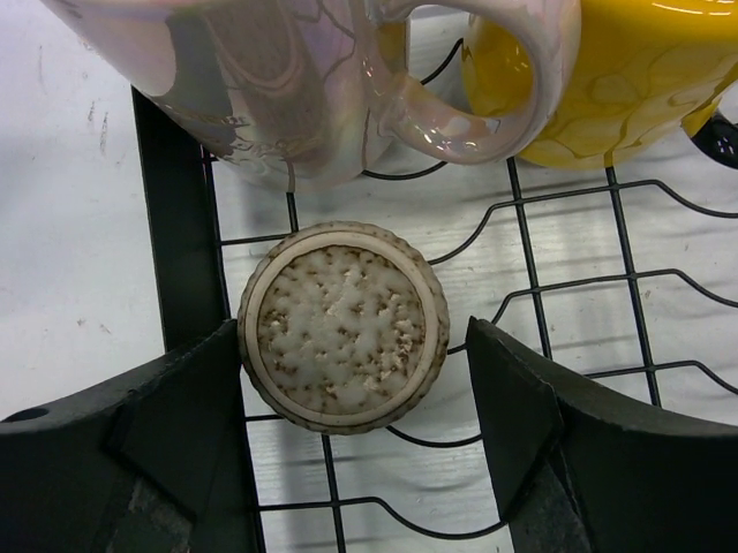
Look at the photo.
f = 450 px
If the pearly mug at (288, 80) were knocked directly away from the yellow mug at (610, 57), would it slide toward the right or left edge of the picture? Left.
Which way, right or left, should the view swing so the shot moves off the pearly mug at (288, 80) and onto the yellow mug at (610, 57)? Right.
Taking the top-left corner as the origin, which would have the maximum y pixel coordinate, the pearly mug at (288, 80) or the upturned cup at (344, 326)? The upturned cup.
